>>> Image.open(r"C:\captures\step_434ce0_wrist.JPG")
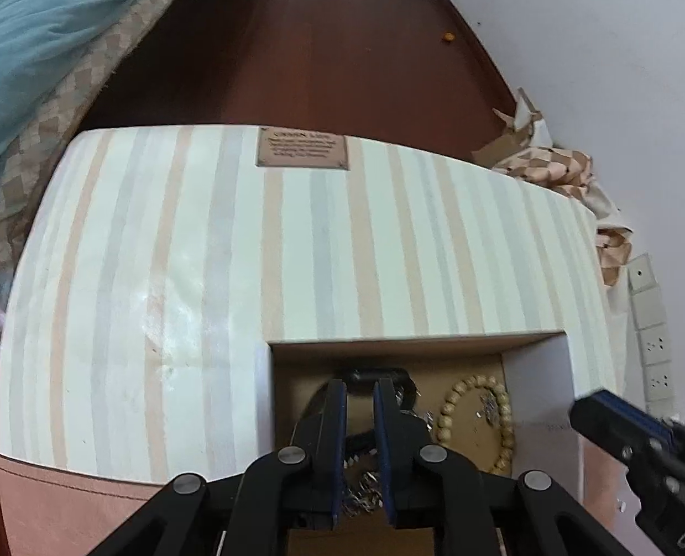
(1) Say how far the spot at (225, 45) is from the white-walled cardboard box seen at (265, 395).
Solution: 127.5 cm
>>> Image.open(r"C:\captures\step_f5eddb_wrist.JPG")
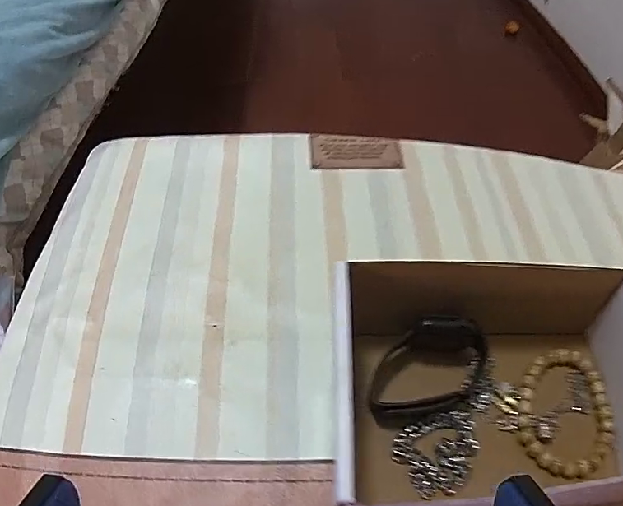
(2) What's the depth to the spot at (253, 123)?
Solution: 118.4 cm
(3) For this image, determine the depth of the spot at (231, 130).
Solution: 116.5 cm
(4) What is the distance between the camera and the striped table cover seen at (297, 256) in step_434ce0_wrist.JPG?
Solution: 23.2 cm
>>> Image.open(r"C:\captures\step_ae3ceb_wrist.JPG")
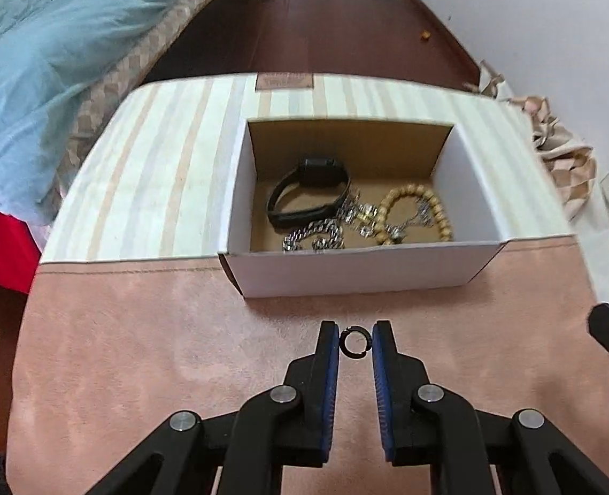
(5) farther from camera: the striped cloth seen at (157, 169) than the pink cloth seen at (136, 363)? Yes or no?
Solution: Yes
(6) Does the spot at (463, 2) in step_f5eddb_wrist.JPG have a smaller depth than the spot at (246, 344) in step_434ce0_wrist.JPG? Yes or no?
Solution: No
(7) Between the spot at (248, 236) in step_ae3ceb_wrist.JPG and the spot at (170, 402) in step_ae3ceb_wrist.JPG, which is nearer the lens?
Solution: The spot at (170, 402) in step_ae3ceb_wrist.JPG
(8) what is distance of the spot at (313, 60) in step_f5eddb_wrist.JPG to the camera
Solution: 137.7 cm
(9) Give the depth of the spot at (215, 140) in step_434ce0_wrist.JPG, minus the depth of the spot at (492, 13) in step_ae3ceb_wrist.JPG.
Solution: -67.8 cm
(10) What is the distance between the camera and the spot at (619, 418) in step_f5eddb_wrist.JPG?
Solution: 25.2 cm
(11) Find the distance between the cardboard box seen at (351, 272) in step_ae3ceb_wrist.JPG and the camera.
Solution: 20.5 cm
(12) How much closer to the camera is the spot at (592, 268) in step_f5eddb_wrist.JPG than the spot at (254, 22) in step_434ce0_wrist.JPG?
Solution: 78.9 cm
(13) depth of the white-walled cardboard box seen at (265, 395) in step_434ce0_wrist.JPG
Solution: 12.9 cm
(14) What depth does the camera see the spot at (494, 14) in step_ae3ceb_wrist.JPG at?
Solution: 92.0 cm
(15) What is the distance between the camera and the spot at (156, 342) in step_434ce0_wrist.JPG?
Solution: 19.2 cm
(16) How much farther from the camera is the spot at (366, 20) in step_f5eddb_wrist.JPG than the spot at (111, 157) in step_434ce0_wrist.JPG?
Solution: 133.6 cm
